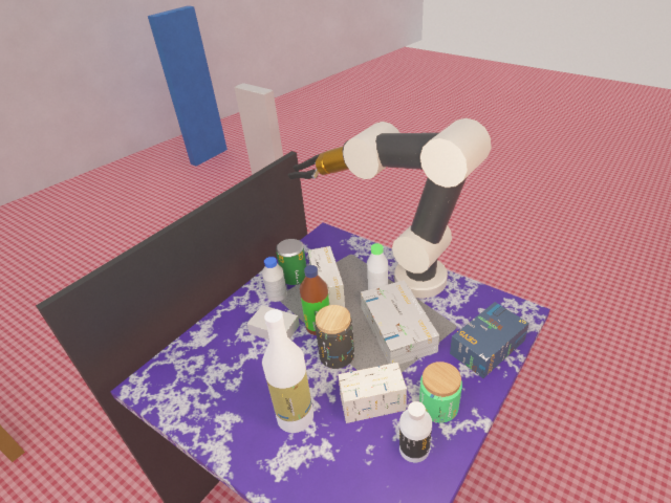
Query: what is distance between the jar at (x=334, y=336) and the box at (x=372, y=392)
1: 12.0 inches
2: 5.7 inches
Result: 2
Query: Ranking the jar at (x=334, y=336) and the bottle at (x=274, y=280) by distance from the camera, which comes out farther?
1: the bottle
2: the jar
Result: 1
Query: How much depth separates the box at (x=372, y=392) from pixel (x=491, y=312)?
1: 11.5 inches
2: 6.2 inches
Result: 2
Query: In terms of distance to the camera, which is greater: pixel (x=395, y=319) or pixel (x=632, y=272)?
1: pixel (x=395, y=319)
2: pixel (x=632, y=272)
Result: 2
